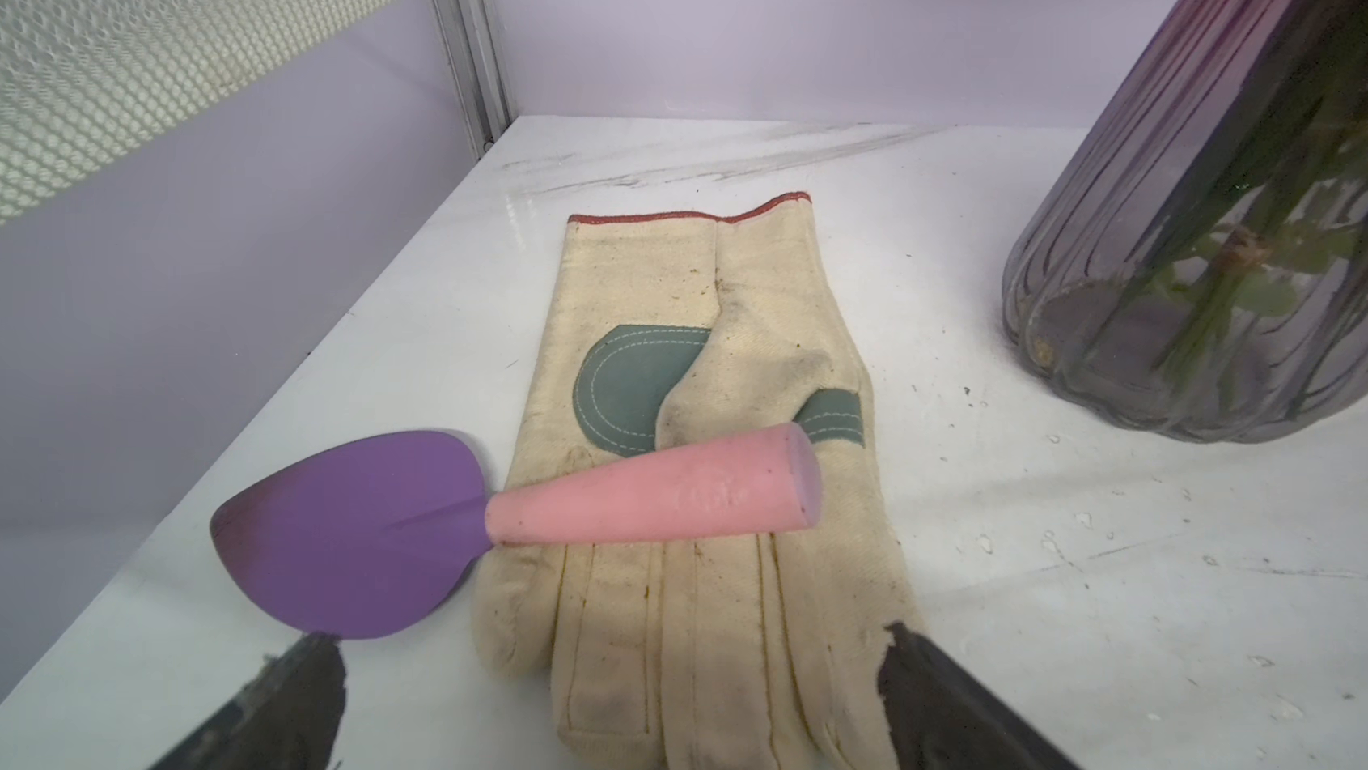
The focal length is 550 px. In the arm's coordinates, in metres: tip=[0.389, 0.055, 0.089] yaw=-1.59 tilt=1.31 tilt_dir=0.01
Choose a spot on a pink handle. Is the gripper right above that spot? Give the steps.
Pink handle: pixel (651, 493)
Going straight down, the gripper lands at: (651, 767)
Error right in the image ≈ 0.004 m
Error up in the image ≈ 0.052 m
Image right, in the arm's axes = (cos(yaw), sin(yaw)) = (cos(-1.59), sin(-1.59)) = (-0.019, -1.000)
Image up, in the arm's axes = (-sin(yaw), cos(yaw)) = (1.000, -0.019)
Move = error right × image right + error up × image up = 0.004 × (-0.019, -1.000) + 0.052 × (1.000, -0.019) = (0.052, -0.005) m
Goal = tip + move = (0.389, 0.055) + (0.052, -0.005) = (0.441, 0.050) m
Length of the move = √(0.052² + (-0.005)²) = 0.052 m
Lined up (within 0.02 m)? 0.052 ≥ 0.02, so no
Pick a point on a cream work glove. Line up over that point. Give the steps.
Cream work glove: pixel (697, 397)
Going straight down, the gripper lands at: (651, 767)
Error right in the image ≈ 0.022 m
Error up in the image ≈ 0.102 m
Image right, in the arm's axes = (cos(yaw), sin(yaw)) = (cos(-1.59), sin(-1.59)) = (-0.019, -1.000)
Image up, in the arm's axes = (-sin(yaw), cos(yaw)) = (1.000, -0.019)
Move = error right × image right + error up × image up = 0.022 × (-0.019, -1.000) + 0.102 × (1.000, -0.019) = (0.102, -0.024) m
Goal = tip + move = (0.389, 0.055) + (0.102, -0.024) = (0.491, 0.031) m
Length of the move = √(0.102² + (-0.024)²) = 0.105 m
Lined up before the move (within 0.02 m)? 0.105 ≥ 0.02, so no
